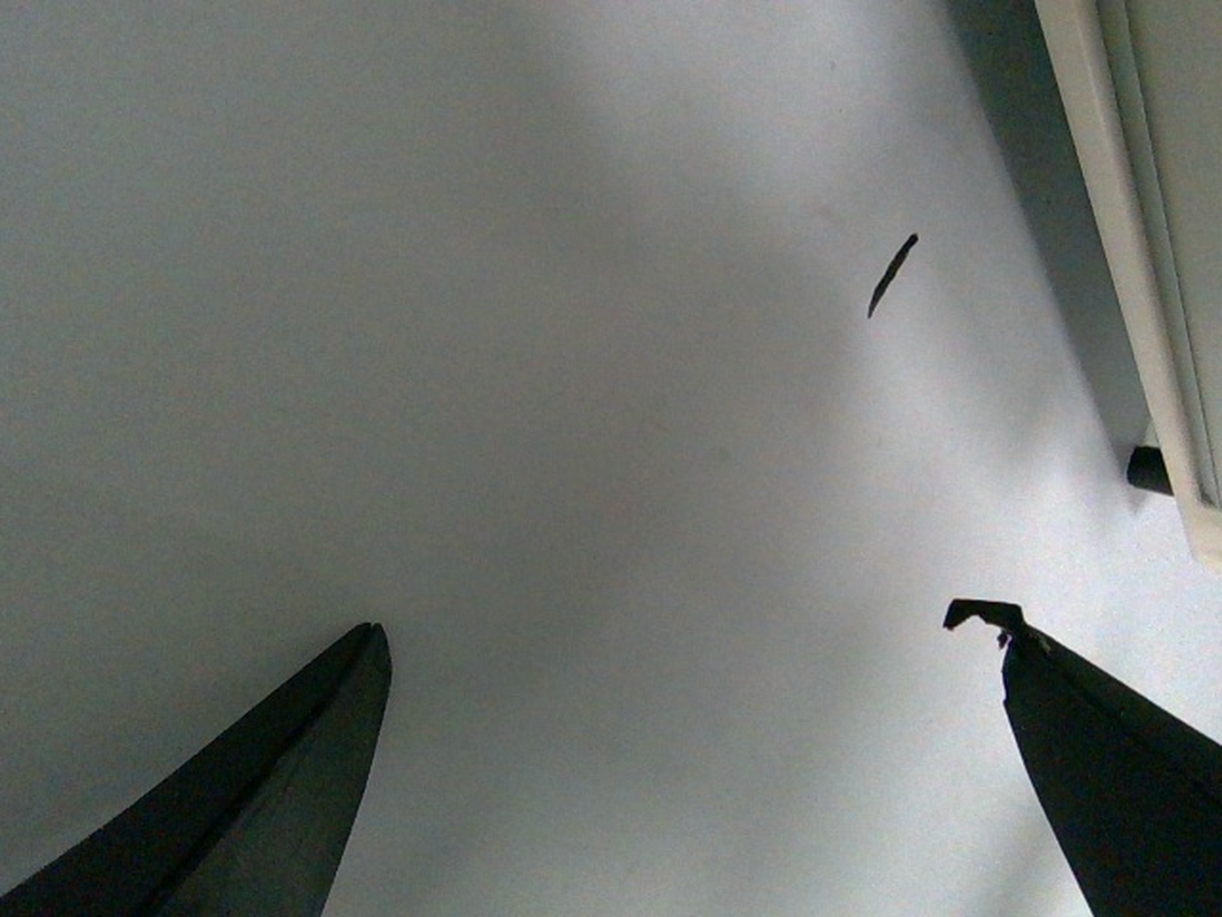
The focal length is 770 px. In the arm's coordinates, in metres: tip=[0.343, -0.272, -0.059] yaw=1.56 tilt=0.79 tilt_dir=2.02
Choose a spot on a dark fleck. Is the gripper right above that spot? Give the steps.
Dark fleck: pixel (892, 274)
Spot straight below the gripper: (559, 579)
Offset right in the picture: about 0.088 m
Offset up in the picture: about 0.051 m
Picture right, in the arm's axes = (cos(yaw), sin(yaw)) = (cos(1.56), sin(1.56)) = (0.011, 1.000)
Picture up, in the arm's axes = (-sin(yaw), cos(yaw)) = (-1.000, 0.011)
Move = offset right * picture right + offset up * picture up = 0.088 * (0.011, 1.000) + 0.051 * (-1.000, 0.011) = (-0.050, 0.089) m
Target = tip + move = (0.343, -0.272) + (-0.050, 0.089) = (0.293, -0.183) m
Distance to move = sqrt((-0.050)^2 + 0.089^2) = 0.102 m
Lined up (within 0.02 m)? 0.102 >= 0.02, so no
